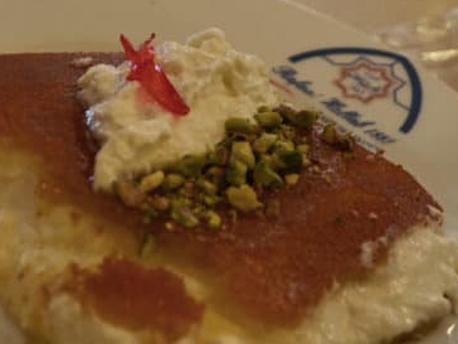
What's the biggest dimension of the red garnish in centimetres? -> 2.4
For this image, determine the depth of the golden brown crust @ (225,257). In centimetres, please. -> 29.8
